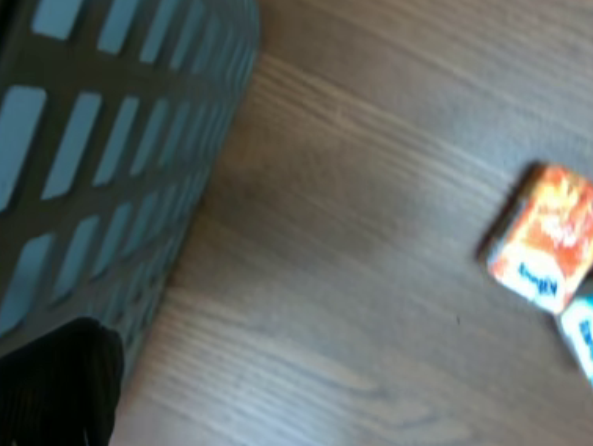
The real-world width of the orange pack at <549, 245> is close to 5.2 cm.
From where the picture was taken, the orange pack at <549, 245> is about 29.8 cm away.
The estimated length of the orange pack at <549, 245> is 7.6 cm.
